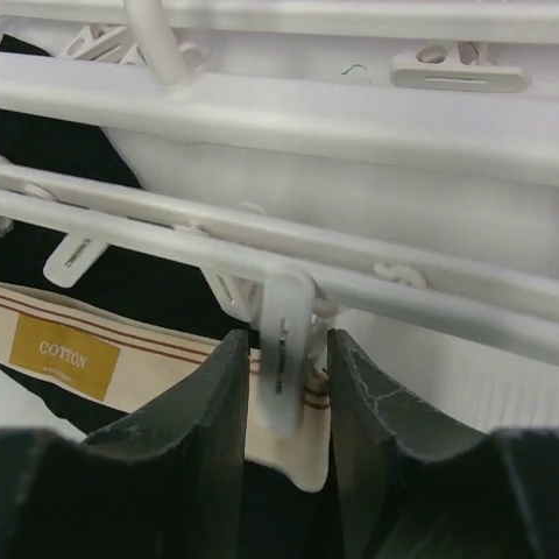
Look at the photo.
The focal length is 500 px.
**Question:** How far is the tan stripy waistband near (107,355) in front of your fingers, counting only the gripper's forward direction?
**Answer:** 1.1 inches

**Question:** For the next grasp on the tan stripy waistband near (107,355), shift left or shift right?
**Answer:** Left

